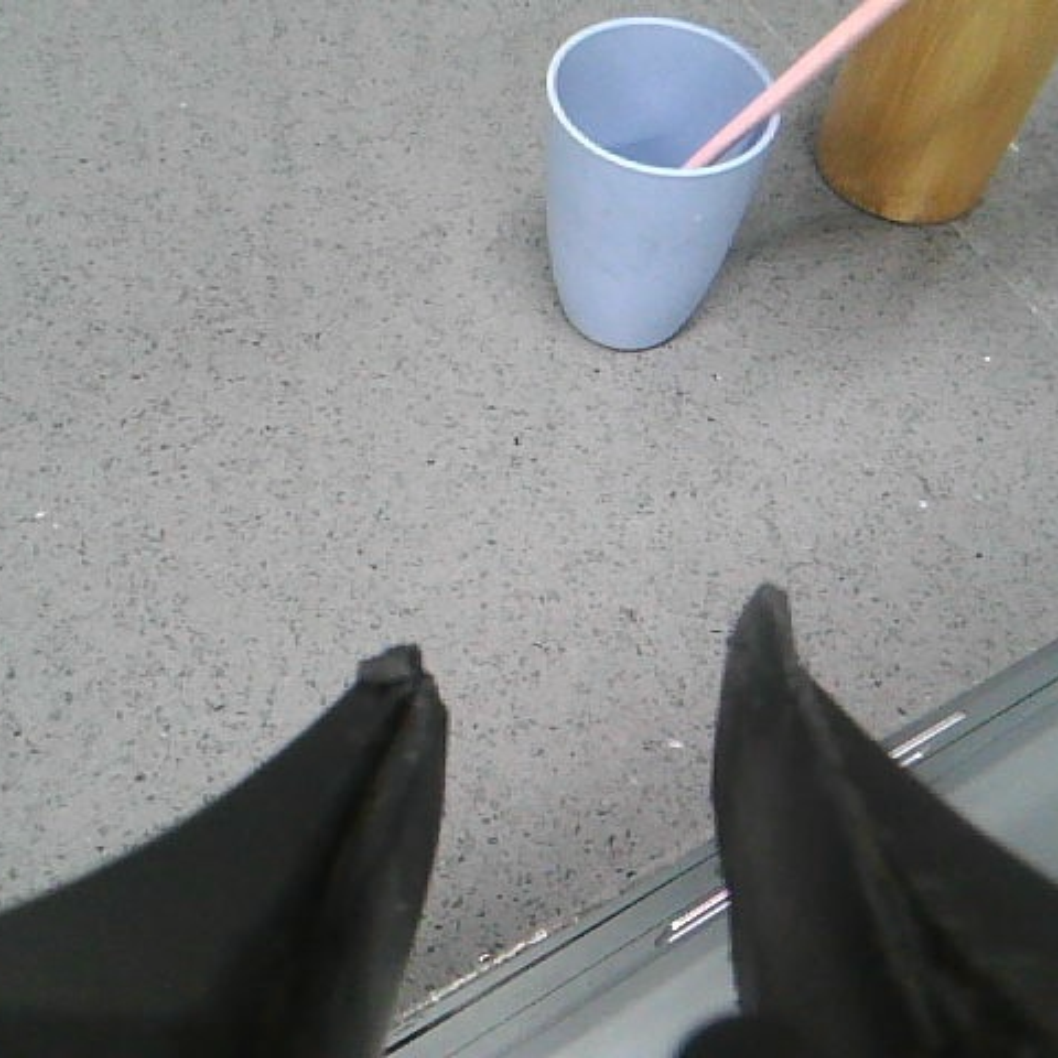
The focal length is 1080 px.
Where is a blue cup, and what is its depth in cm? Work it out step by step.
Location: (642, 89)
Opposite edges: (549, 184), (757, 184)
Size in pixels = 757 - 549 = 208 px
True size: about 7.0 cm
Depth = focal length * true size / size in pixels = 1080 * 7.0 / 208 = 36.3 cm
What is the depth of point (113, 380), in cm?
40.3
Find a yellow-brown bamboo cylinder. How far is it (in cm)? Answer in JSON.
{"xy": [937, 89], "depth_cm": 43.3}
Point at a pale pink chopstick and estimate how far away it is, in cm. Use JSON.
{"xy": [757, 111], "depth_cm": 34.9}
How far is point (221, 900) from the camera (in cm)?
7.0
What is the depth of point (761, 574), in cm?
38.8
